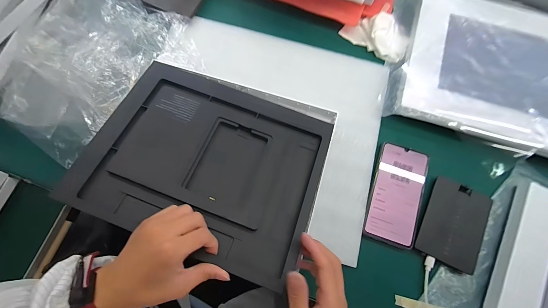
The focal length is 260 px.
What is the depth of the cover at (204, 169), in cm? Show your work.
Opposite edges: (65, 172), (297, 268)
Actual size ~ 33.9 cm
Size in the image = sqrt((297 - 65)**2 + (268 - 172)**2) = 251 px
Distance from the camera = focal length * actual size / size in the image = 260 * 33.9 / 251 = 35.1 cm
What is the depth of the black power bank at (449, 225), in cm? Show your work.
Opposite edges: (467, 187), (442, 263)
Actual size ~ 11.5 cm
Size in the image = sqrt((467 - 442)**2 + (263 - 187)**2) = 80 px
Distance from the camera = focal length * actual size / size in the image = 260 * 11.5 / 80 = 37.4 cm
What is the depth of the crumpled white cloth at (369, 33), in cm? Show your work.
Opposite edges: (344, 25), (403, 57)
Actual size ~ 11.4 cm
Size in the image = sqrt((403 - 344)**2 + (57 - 25)**2) = 67 px
Distance from the camera = focal length * actual size / size in the image = 260 * 11.4 / 67 = 44.2 cm
